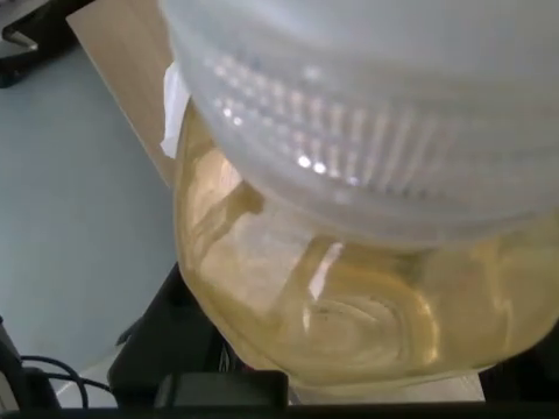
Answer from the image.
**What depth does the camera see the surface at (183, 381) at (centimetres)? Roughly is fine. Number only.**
7

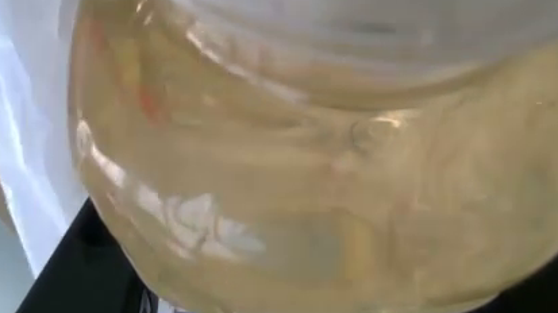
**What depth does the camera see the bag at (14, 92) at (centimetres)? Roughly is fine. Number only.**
20

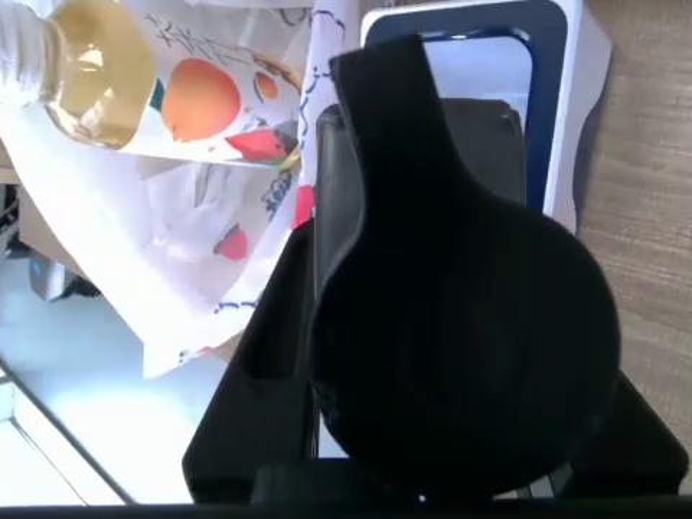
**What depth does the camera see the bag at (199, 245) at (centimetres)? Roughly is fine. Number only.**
37

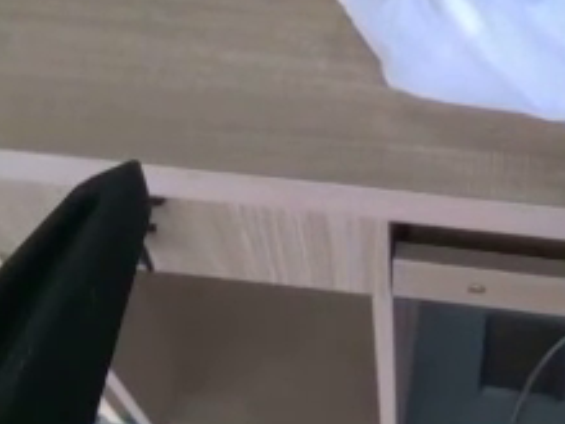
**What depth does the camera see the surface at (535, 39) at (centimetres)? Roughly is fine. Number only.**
39

